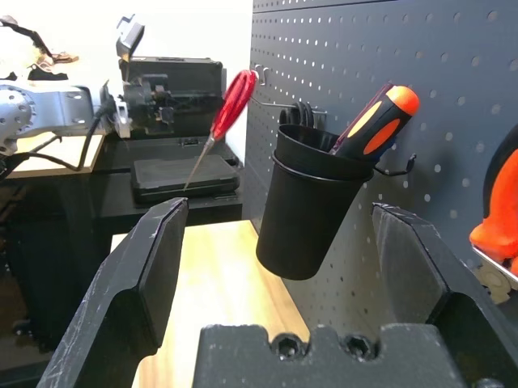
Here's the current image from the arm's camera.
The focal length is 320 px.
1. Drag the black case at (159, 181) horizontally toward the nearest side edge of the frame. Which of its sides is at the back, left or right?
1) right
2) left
1
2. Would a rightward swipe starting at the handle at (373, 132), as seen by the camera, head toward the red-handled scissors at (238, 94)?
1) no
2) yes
1
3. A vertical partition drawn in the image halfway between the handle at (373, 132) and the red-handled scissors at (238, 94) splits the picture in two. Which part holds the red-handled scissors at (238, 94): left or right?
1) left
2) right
1
